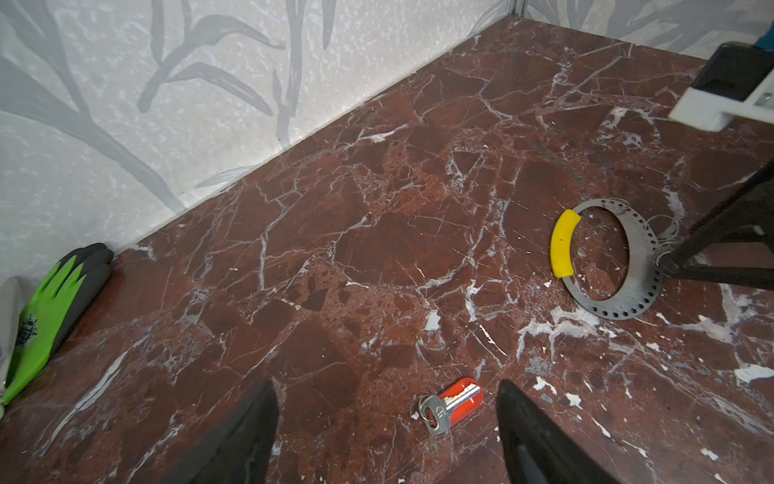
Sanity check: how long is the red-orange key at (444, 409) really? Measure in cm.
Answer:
5.3 cm
